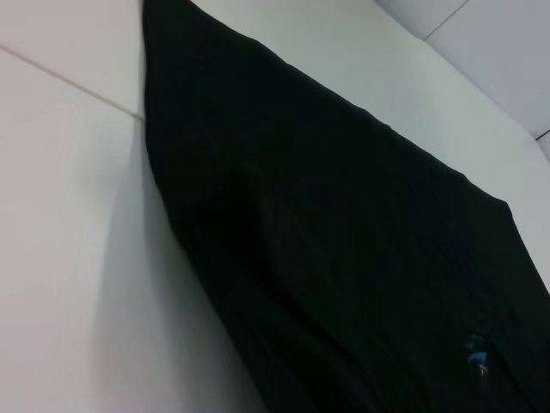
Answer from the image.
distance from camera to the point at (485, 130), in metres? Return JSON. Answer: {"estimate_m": 0.857}
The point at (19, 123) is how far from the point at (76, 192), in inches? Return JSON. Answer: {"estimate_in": 1.7}
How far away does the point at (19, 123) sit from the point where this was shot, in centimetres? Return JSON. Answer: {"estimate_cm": 24.9}
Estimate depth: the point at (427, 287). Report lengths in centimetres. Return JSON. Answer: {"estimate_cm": 41.4}
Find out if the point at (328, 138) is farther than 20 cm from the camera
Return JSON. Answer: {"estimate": true}
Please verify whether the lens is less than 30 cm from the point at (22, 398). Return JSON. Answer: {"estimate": true}
